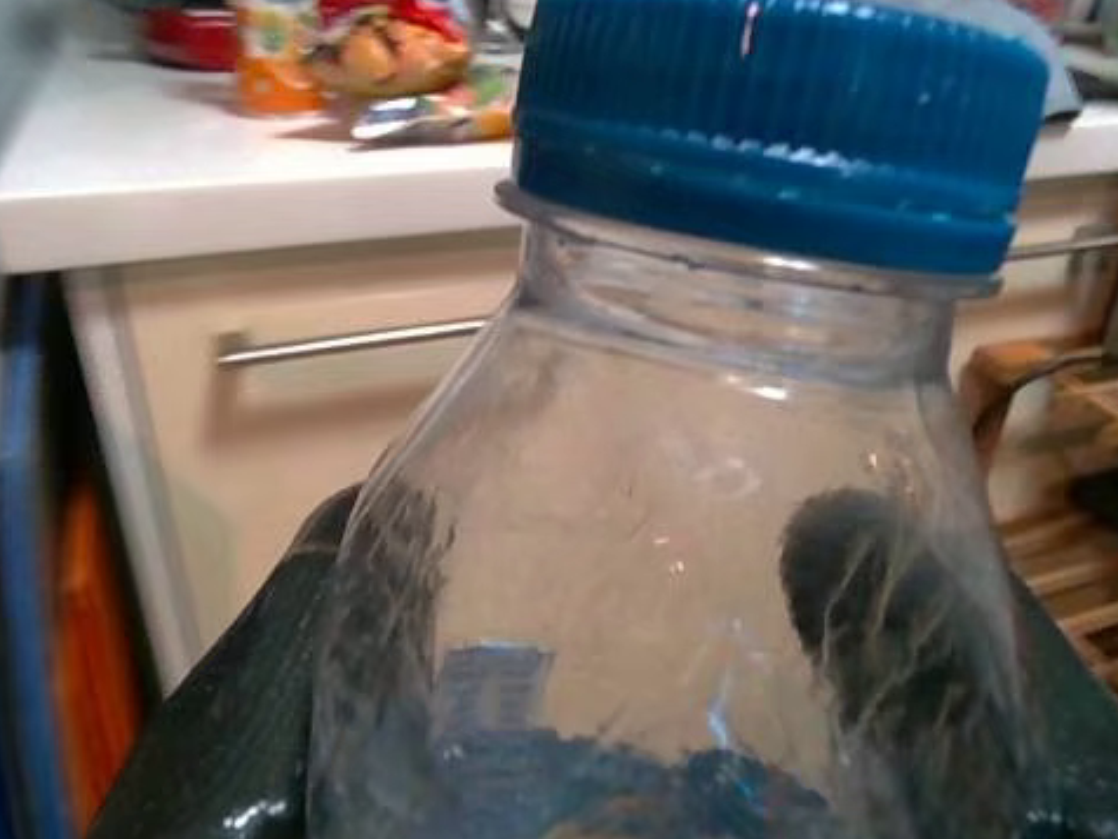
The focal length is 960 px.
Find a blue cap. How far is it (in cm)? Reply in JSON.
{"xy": [773, 102], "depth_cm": 5.9}
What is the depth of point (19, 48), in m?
0.866
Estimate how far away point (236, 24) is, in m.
0.531
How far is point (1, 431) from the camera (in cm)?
41.5
